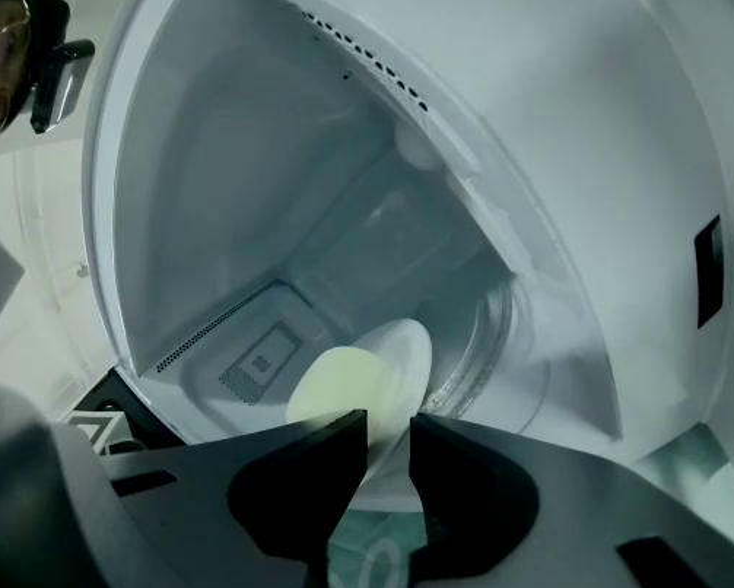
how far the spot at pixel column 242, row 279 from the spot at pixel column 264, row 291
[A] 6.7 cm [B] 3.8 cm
A
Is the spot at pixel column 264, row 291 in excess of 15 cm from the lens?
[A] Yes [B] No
A
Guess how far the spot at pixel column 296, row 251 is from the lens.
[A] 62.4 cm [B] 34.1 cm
B
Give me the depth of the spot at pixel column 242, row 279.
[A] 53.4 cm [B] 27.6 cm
B
